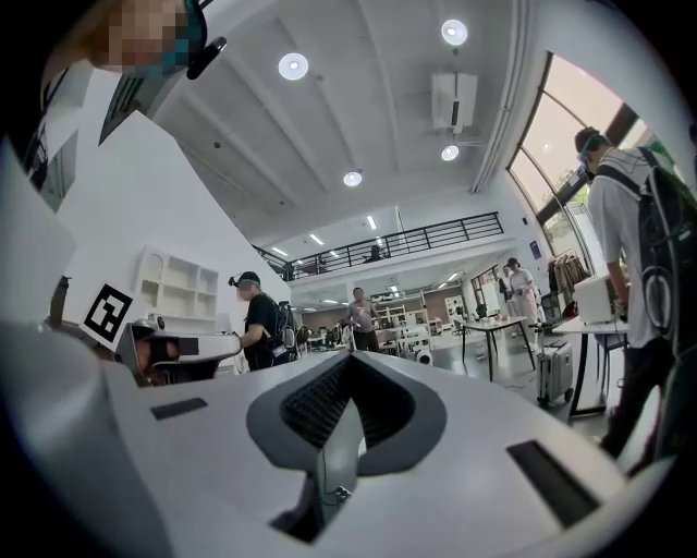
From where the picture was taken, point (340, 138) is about 461.4 cm away.
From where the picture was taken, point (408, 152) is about 480.3 cm away.
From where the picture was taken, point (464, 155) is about 445.1 cm away.
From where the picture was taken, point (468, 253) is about 451.7 cm away.
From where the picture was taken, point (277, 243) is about 795.0 cm away.
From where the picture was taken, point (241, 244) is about 278.8 cm away.
